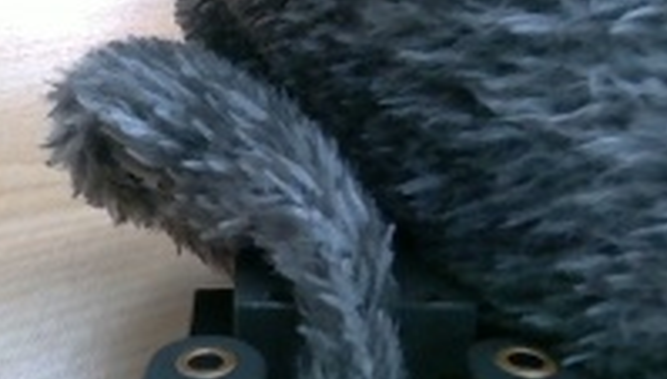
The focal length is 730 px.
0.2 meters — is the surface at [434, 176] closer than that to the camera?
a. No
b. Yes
b.

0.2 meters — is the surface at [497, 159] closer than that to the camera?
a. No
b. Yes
b.

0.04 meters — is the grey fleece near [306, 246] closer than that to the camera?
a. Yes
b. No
b.

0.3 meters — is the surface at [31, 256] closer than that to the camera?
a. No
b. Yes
b.

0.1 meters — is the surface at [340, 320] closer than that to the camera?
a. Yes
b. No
a.

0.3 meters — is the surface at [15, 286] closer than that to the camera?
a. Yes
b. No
a.

